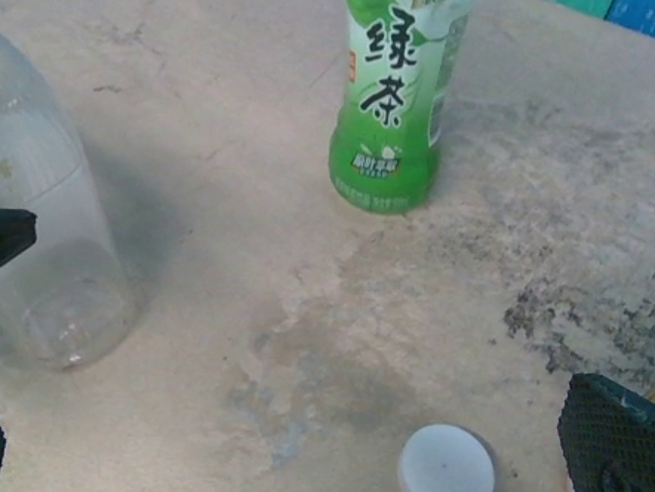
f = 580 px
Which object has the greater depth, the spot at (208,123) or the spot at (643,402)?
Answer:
spot at (208,123)
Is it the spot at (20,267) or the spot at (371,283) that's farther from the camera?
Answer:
spot at (371,283)
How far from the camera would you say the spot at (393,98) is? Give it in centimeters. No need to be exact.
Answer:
29
